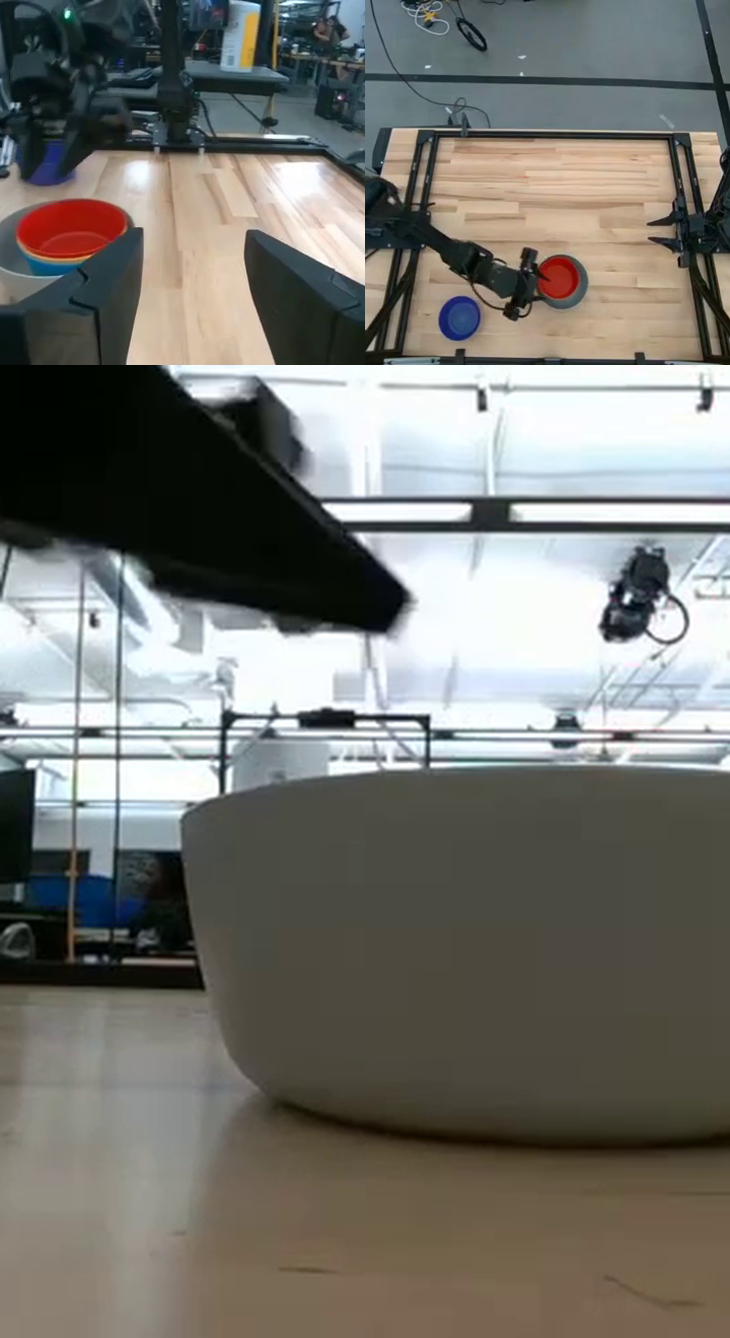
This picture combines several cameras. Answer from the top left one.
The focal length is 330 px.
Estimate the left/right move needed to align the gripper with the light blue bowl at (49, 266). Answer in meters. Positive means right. -0.125
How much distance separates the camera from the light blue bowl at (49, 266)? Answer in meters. 0.312
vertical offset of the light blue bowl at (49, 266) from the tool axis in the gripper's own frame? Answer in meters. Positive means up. -0.126
